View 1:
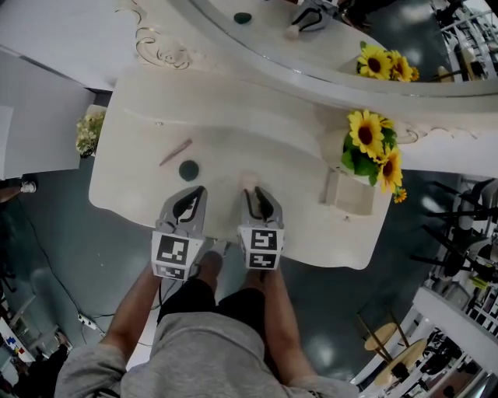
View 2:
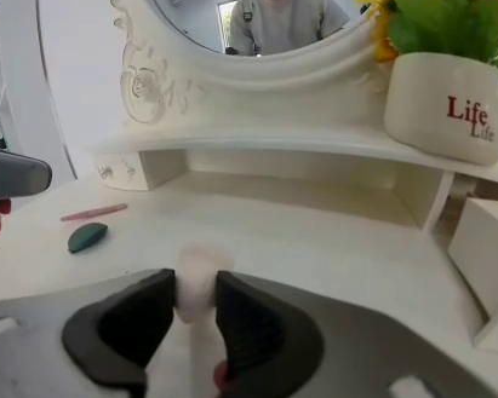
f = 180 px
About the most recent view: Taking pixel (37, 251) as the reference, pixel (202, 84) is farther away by 13.1 cm.
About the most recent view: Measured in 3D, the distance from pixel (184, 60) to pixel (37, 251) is 36.8 cm.
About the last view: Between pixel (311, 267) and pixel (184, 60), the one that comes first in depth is pixel (311, 267).
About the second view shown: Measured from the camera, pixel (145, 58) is 25.5 cm away.
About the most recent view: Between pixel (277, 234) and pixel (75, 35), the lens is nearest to pixel (277, 234).
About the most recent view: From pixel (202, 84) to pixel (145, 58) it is 14.5 cm.
